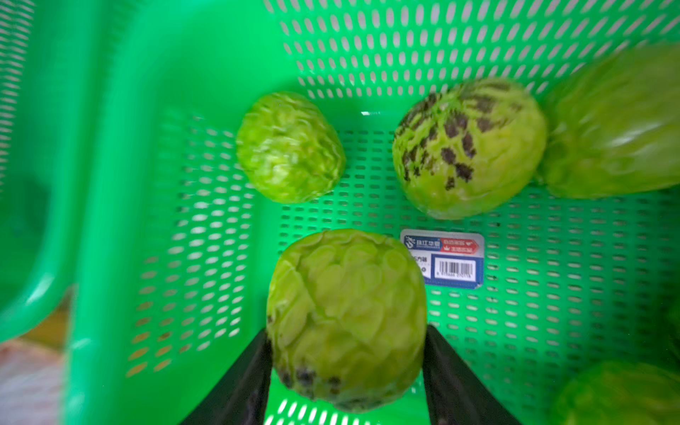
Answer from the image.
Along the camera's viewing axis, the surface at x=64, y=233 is 0.115 metres out.
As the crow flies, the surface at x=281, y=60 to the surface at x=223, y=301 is 0.152 metres.
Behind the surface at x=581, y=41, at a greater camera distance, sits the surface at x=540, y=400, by 0.027 metres.
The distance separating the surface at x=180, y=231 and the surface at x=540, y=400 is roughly 0.236 metres.
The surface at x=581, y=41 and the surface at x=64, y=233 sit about 0.270 metres from each other.
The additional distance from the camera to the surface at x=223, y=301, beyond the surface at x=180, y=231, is 0.027 metres.
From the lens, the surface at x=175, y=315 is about 0.135 metres away.
